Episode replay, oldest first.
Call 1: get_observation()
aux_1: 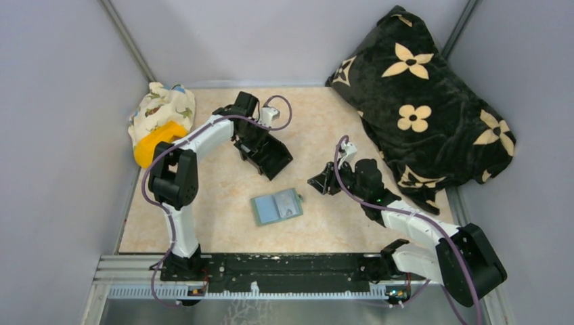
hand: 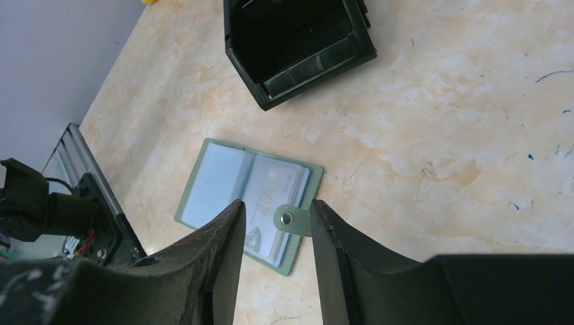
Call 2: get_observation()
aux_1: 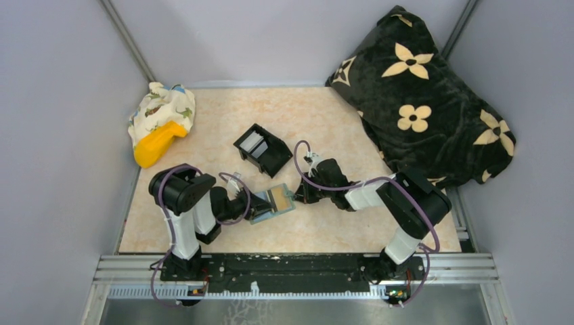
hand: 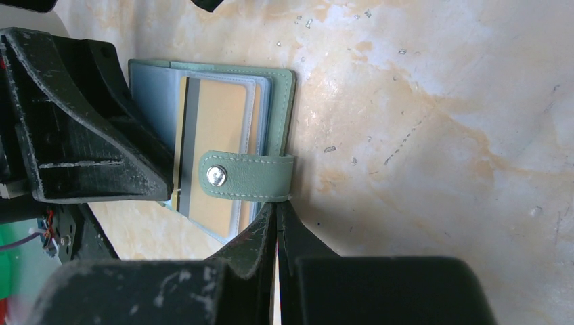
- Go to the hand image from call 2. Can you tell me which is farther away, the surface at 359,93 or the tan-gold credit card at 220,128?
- The tan-gold credit card at 220,128.
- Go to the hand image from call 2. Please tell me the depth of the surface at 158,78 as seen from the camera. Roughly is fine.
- 0.19m.
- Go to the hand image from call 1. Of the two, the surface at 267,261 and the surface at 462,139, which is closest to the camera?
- The surface at 462,139.
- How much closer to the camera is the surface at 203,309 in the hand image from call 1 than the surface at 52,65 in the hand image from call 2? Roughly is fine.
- 0.10m.
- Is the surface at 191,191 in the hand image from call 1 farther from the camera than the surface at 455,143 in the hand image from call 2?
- Yes.
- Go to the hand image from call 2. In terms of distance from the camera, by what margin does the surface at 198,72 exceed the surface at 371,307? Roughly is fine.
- 0.13m.
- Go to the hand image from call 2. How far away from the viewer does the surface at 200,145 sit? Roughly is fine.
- 0.17m.
